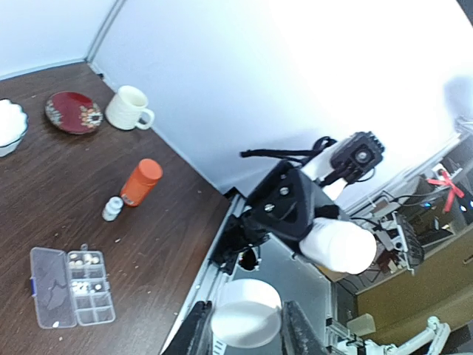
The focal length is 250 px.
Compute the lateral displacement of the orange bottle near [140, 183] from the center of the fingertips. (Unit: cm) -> 20.8 cm left
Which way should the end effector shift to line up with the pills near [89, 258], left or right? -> Left
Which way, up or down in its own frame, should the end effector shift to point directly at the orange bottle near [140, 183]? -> Down
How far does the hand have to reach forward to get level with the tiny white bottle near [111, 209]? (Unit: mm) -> 308 mm
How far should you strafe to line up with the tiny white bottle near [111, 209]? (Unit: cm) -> 25.6 cm left
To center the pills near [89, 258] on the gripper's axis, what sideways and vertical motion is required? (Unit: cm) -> 27.5 cm left, 18.5 cm down
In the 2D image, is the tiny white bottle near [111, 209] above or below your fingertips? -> Above
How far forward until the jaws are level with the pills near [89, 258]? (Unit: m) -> 0.219 m
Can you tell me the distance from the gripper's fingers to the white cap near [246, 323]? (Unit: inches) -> 0.3 in
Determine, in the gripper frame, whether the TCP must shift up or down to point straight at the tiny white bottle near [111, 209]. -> Down
